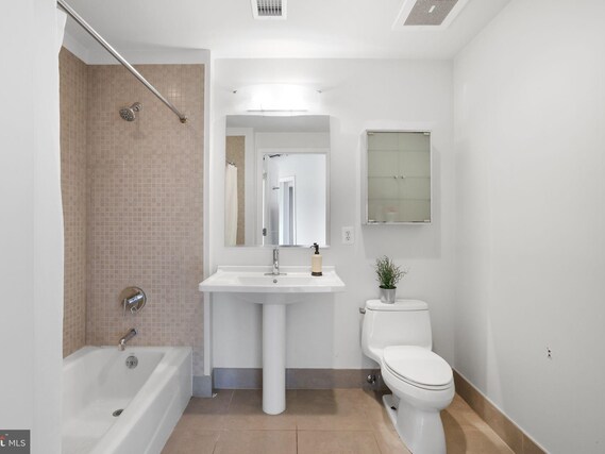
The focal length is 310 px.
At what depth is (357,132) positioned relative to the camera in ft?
7.51

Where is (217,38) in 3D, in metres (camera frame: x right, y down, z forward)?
(-0.56, -1.23, 2.04)

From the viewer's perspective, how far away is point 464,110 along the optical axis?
2.17 metres

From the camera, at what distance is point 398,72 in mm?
2291

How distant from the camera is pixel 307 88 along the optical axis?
2257 mm

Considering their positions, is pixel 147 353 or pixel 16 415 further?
pixel 147 353

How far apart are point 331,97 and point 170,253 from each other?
1.59 m

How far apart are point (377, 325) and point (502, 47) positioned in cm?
179

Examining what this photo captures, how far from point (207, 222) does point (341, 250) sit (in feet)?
3.18

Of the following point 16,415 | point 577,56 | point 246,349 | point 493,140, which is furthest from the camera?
point 246,349

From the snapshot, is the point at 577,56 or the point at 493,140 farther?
the point at 493,140

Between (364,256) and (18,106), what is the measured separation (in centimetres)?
203

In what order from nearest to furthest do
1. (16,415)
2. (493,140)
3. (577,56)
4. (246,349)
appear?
(16,415) → (577,56) → (493,140) → (246,349)

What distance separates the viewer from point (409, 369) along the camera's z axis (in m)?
1.66

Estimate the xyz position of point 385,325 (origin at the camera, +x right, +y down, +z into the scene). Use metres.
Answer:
(0.54, 0.65, 2.08)

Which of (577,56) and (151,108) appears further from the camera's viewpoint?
(151,108)

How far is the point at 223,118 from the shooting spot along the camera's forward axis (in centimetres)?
227

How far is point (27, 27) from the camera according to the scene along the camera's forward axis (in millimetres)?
525

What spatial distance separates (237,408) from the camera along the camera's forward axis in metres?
1.99

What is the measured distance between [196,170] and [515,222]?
1967 millimetres

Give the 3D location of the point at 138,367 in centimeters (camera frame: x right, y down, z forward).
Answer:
(-109, 93, 207)

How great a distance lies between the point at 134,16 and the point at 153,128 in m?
0.65

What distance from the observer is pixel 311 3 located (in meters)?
1.72
